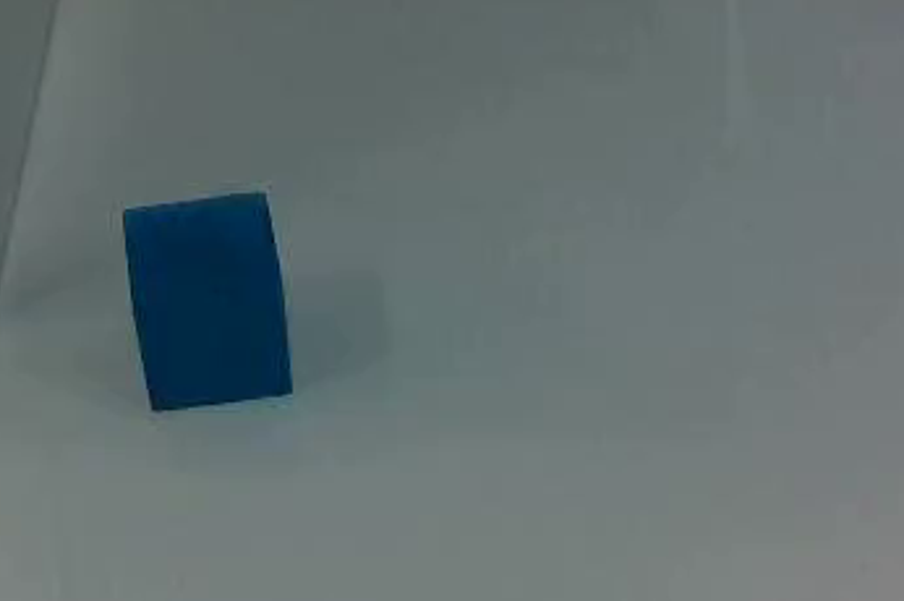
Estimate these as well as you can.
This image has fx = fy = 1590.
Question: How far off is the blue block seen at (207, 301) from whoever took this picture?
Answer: That's 50.8 centimeters.

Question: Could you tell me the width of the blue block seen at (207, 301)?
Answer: Somewhere near 4.8 centimeters.

